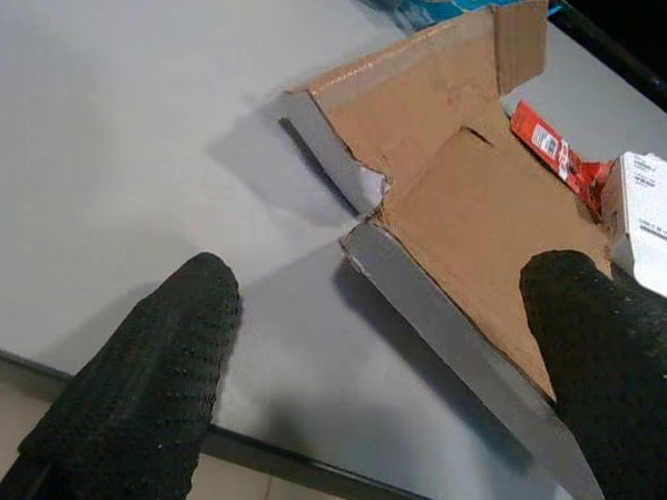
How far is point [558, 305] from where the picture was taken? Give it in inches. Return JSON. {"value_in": 3.3}
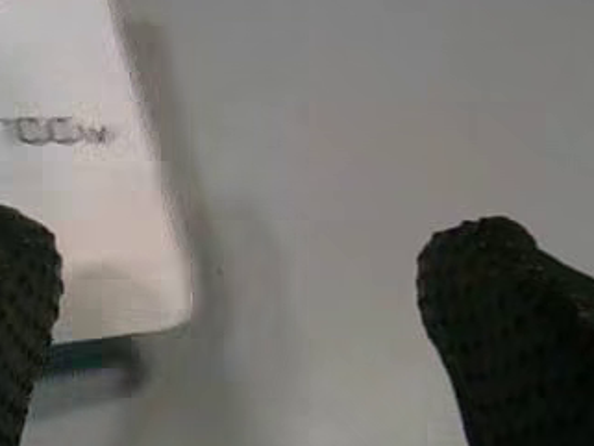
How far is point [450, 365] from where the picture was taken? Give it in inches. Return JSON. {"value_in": 4.1}
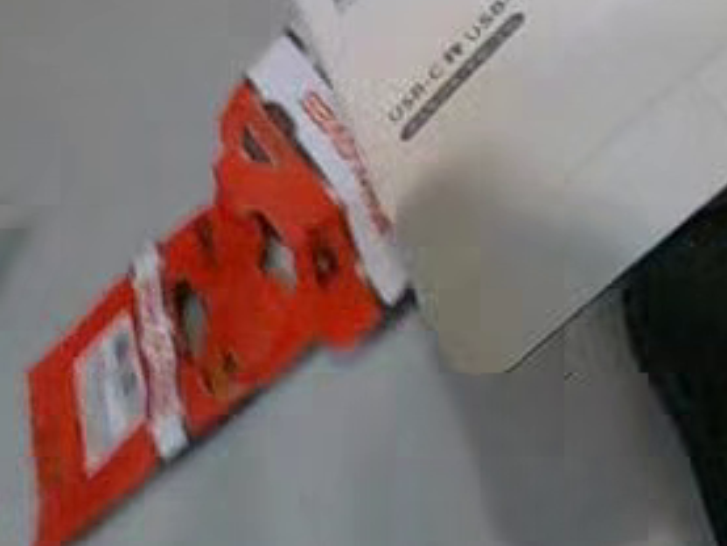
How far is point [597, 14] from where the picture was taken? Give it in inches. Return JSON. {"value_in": 4.4}
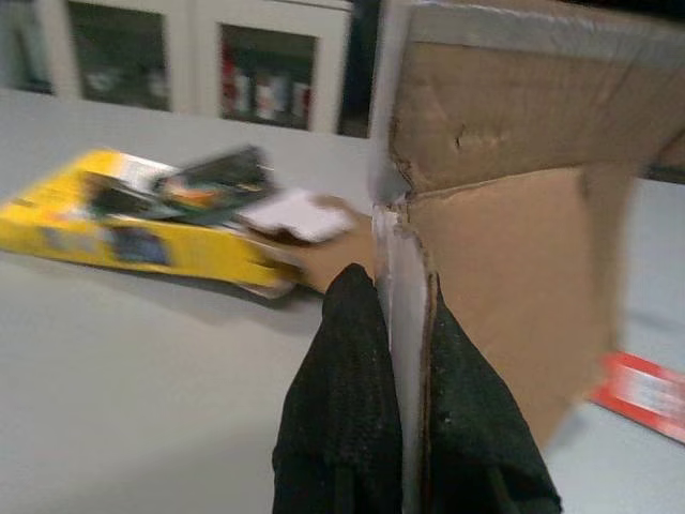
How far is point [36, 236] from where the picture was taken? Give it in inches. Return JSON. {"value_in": 10.8}
